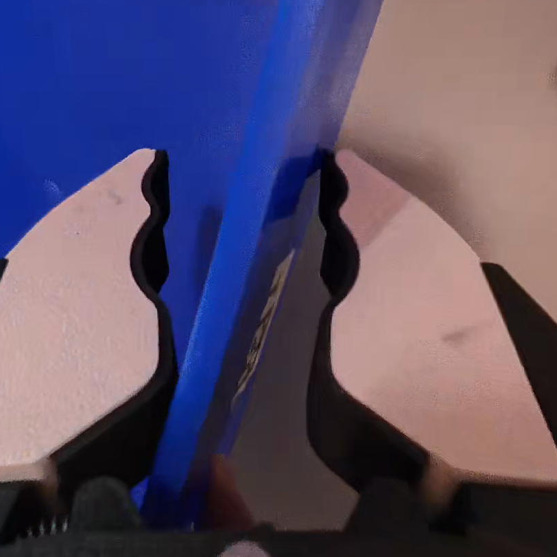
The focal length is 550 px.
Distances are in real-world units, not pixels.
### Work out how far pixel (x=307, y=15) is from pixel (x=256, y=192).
0.026 m

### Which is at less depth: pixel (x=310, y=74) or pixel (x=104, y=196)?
pixel (x=310, y=74)

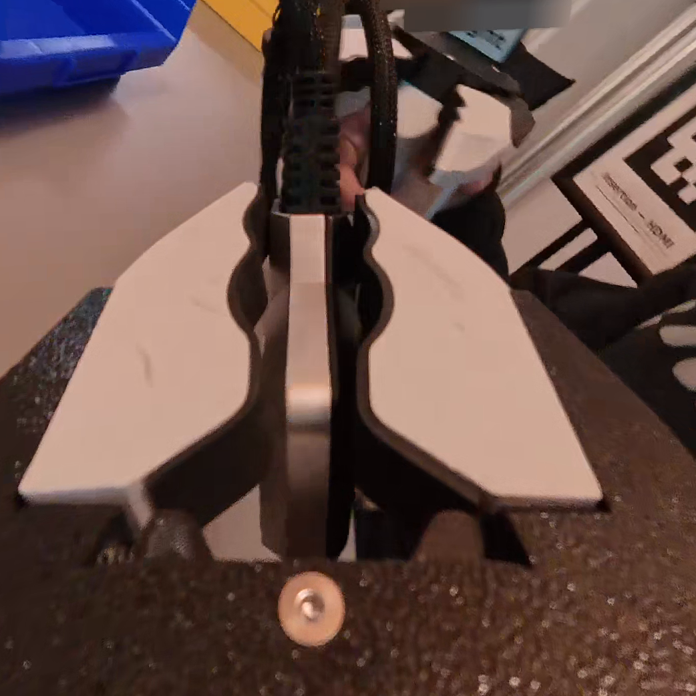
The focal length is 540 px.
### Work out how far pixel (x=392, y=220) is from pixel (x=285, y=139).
0.031 m

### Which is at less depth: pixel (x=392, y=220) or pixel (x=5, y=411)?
pixel (x=5, y=411)

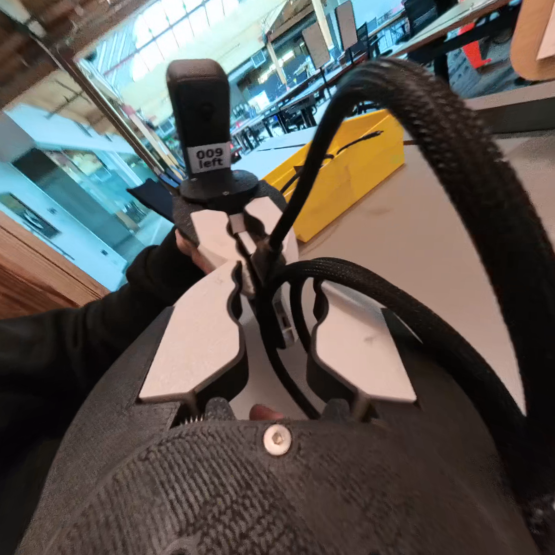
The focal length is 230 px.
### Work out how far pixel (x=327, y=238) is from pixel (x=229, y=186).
0.251 m

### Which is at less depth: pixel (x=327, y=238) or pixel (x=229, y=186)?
pixel (x=229, y=186)

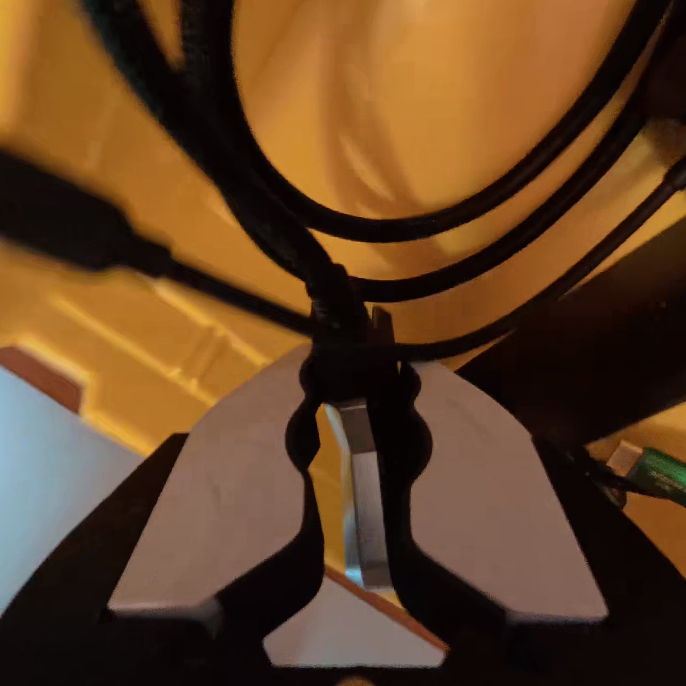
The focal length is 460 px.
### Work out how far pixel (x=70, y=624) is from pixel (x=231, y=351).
0.112 m

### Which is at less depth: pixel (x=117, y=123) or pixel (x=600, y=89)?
pixel (x=117, y=123)

